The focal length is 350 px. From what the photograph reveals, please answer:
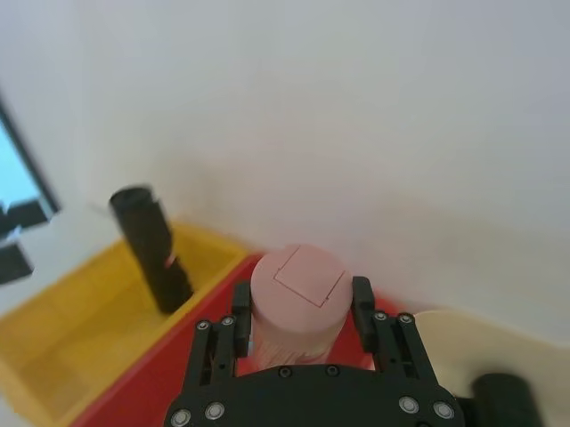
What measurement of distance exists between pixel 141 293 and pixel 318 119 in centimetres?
26.7

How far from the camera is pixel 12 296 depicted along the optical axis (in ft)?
1.355

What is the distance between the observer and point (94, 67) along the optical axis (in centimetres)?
39.9

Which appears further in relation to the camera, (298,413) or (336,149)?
(336,149)

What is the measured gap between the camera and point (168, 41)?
30.5 cm

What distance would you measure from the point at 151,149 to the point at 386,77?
0.316 meters

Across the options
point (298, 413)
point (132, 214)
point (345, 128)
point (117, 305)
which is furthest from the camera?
point (117, 305)

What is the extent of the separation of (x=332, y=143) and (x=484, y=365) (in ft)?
0.621

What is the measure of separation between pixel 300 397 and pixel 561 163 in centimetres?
16.7

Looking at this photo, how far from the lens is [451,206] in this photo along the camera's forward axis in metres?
0.223

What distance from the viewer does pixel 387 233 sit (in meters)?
0.274

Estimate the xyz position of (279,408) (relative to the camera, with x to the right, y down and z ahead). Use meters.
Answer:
(-0.001, 0.055, 0.097)

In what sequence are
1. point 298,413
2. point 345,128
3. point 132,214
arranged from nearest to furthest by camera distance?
point 298,413 < point 345,128 < point 132,214

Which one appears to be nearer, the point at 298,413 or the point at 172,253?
the point at 298,413

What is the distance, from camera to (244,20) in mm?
250

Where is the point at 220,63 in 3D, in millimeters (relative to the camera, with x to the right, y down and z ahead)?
(-50, -122, 283)

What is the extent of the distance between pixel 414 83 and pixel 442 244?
0.112 meters

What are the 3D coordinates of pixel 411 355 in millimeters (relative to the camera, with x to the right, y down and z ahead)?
(49, 53, 131)

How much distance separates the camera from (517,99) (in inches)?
6.61

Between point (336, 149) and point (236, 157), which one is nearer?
point (336, 149)

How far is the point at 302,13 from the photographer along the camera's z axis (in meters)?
0.220

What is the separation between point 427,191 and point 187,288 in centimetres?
24.6

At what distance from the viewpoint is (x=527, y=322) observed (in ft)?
0.753
